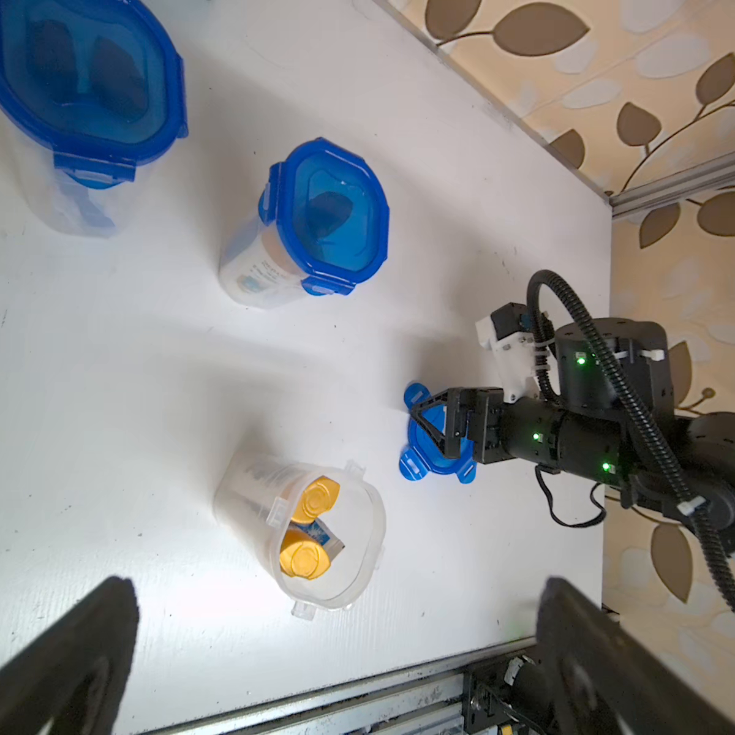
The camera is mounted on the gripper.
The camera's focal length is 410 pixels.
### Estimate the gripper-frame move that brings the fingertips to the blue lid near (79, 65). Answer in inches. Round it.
Left: 5 in, up: 5 in, forward: 8 in.

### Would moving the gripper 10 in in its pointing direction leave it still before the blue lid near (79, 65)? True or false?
False.

